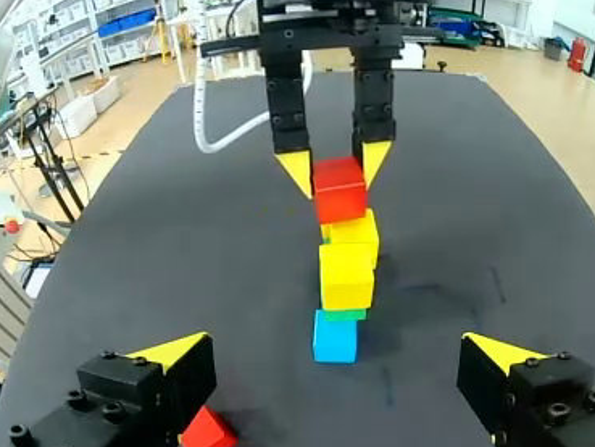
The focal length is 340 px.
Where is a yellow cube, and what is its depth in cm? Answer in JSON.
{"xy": [347, 275], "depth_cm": 19.4}
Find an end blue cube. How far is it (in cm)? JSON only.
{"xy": [332, 336], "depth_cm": 22.9}
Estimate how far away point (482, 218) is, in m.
0.356
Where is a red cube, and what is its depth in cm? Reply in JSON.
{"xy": [341, 191], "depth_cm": 20.5}
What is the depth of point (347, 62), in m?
2.913
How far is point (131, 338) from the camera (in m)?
0.245
